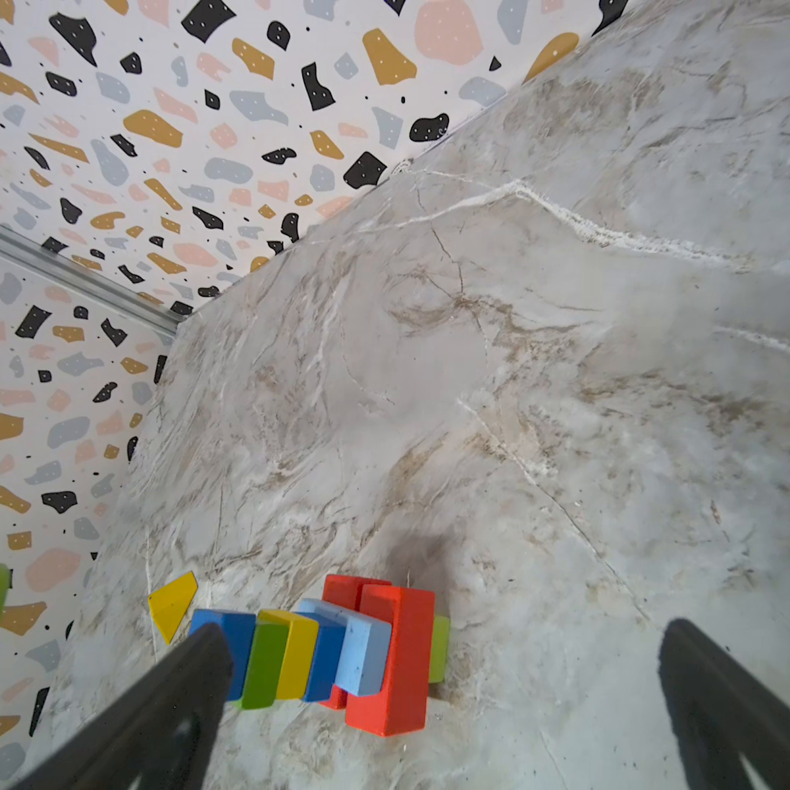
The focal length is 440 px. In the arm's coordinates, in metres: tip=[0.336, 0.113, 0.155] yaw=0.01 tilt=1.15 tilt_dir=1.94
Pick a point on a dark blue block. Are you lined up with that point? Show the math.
Dark blue block: pixel (330, 640)
Going straight down, the gripper lands at: (646, 663)
Error right in the picture ≈ -0.124 m
Error up in the picture ≈ 0.010 m
Picture right, in the arm's axes = (cos(yaw), sin(yaw)) = (cos(0.01), sin(0.01)) = (1.000, 0.010)
Picture up, in the arm's axes = (-sin(yaw), cos(yaw)) = (-0.010, 1.000)
Move = error right × picture right + error up × picture up = -0.124 × (1.000, 0.010) + 0.010 × (-0.010, 1.000) = (-0.124, 0.009) m
Goal = tip + move = (0.336, 0.113) + (-0.124, 0.009) = (0.212, 0.122) m
Length of the move = √((-0.124)² + 0.009²) = 0.124 m
Lined up (within 0.02 m)? 0.124 ≥ 0.02, so no
